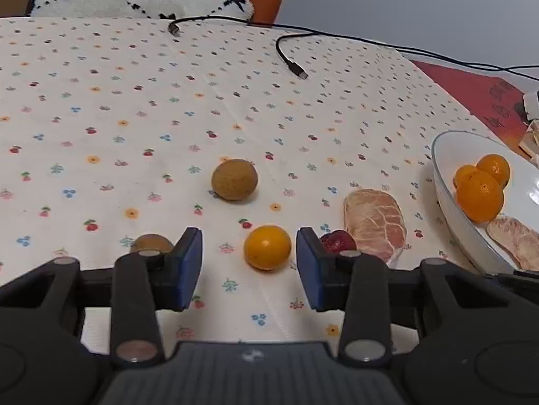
Input: Hit the white plate at (536, 200) from its right side, as seen in the image: would it move toward the picture's middle?
Output: yes
Input: If a marble started at the white plate at (536, 200) and rolled straight toward the right edge of the photo, would it cross the photo's centre line?
Output: no
